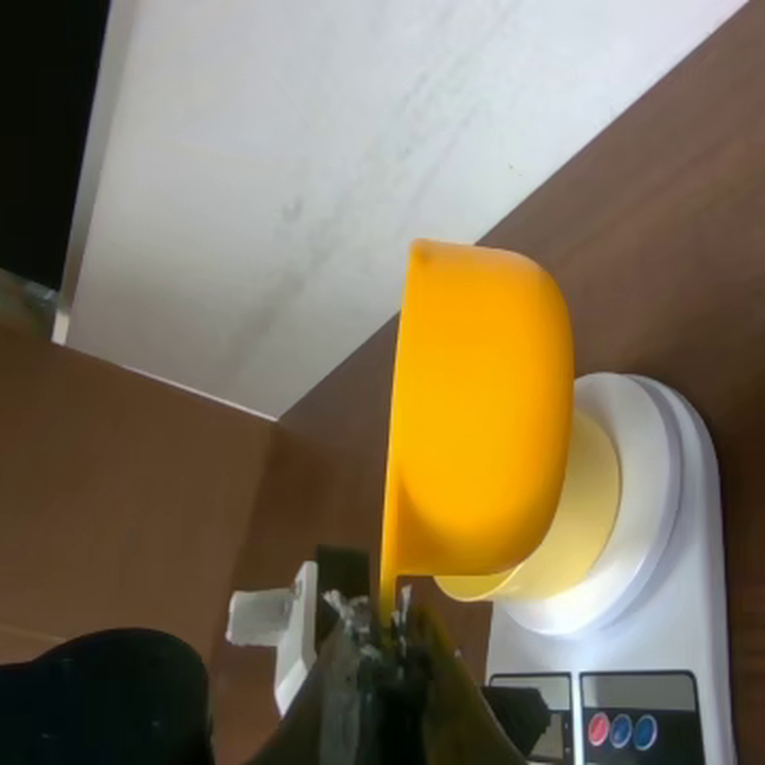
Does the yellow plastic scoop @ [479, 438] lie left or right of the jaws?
From what I can see, right.

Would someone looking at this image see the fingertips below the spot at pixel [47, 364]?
Yes.

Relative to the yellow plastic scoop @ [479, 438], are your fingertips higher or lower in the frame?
In the frame, the fingertips appear lower than the yellow plastic scoop @ [479, 438].

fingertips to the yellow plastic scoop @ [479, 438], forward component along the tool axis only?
Looks like 0.7 in.

